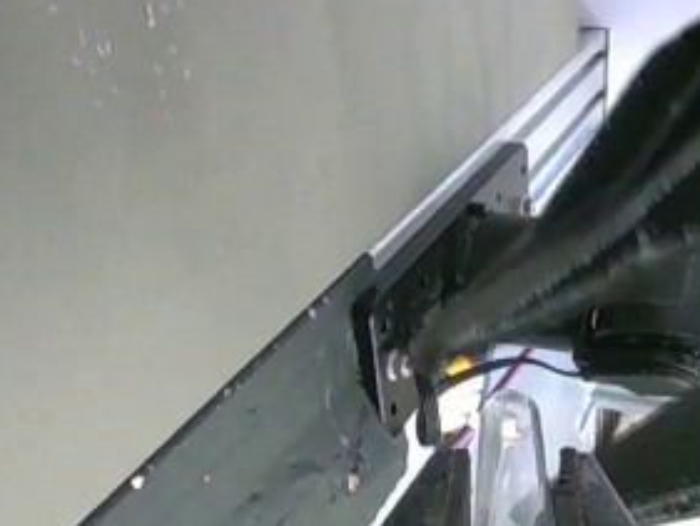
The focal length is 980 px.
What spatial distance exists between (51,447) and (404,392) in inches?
7.97

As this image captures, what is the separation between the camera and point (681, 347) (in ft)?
1.27

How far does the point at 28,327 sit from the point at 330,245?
14.8 centimetres

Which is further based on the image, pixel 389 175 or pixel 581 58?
pixel 581 58

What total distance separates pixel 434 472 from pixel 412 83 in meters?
0.31

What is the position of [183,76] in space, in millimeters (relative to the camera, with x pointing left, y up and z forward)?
(44, 51, 283)

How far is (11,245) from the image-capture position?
0.23 meters

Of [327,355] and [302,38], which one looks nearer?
[302,38]

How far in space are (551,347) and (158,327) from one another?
8.40 inches

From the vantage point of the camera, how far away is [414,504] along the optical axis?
116mm

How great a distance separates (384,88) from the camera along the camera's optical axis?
1.300 ft

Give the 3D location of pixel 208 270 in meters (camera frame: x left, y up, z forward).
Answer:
(0.041, -0.003, 0.304)

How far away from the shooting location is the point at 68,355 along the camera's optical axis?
0.832 feet

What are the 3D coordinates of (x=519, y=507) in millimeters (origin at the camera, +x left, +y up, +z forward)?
(-24, -35, 135)

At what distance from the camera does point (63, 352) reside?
0.25m

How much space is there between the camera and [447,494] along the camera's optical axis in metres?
0.12

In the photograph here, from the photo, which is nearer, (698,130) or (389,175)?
(698,130)

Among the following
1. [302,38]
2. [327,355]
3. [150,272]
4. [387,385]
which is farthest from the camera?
[387,385]

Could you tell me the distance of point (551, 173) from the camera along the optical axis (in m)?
0.62

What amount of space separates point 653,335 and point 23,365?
246 millimetres

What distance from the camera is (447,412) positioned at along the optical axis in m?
0.49

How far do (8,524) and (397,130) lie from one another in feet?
0.75

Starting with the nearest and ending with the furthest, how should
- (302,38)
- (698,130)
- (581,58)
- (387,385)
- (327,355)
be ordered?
(698,130), (302,38), (327,355), (387,385), (581,58)
